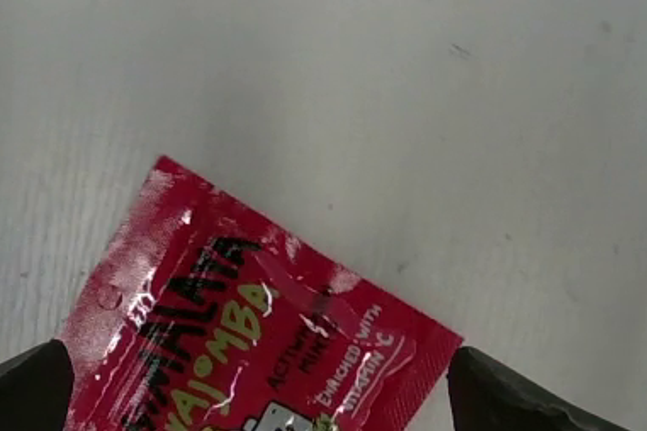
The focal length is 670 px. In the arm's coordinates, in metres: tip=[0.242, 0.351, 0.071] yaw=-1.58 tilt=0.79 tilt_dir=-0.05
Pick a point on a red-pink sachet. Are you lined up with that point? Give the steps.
Red-pink sachet: at (260, 389)
Going straight down, the gripper lands at: (257, 326)
Gap right in the picture ≈ 0.000 m
Gap up in the picture ≈ -0.019 m
Picture right, in the arm's axes = (cos(yaw), sin(yaw)) = (cos(-1.58), sin(-1.58)) = (-0.009, -1.000)
Picture up, in the arm's axes = (-sin(yaw), cos(yaw)) = (1.000, -0.009)
Move = gap right * picture right + gap up * picture up = 0.000 * (-0.009, -1.000) + (-0.019) * (1.000, -0.009) = (-0.019, 0.000) m
Goal = tip + move = (0.242, 0.351) + (-0.019, 0.000) = (0.223, 0.351) m
Length of the move = sqrt((-0.019)^2 + 0.000^2) = 0.019 m
Lined up (within 0.02 m)? 0.019 < 0.02, so yes
